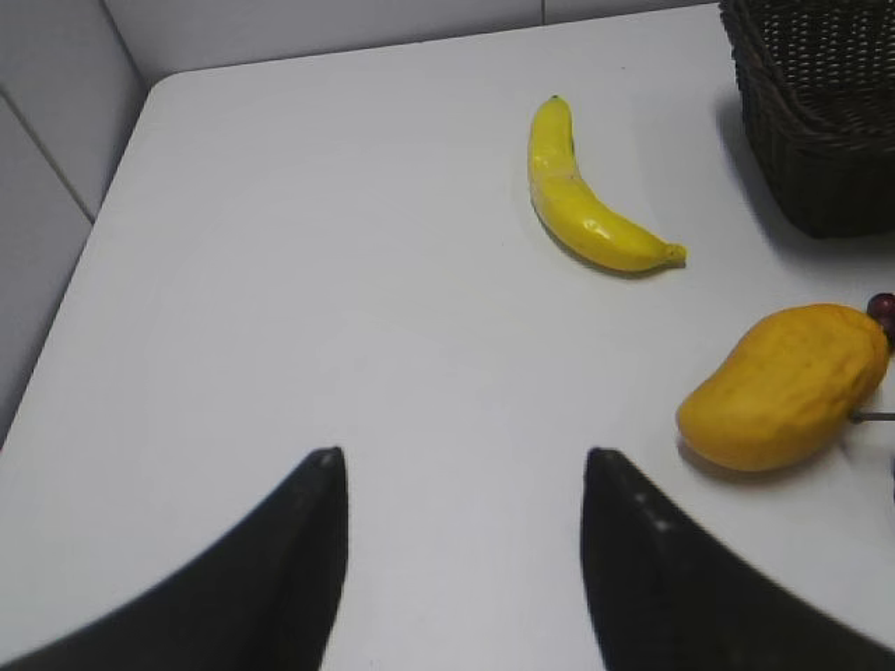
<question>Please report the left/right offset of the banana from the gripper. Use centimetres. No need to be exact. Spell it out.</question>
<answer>Nine centimetres to the right.</answer>
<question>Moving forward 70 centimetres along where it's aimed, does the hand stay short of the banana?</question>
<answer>No.</answer>
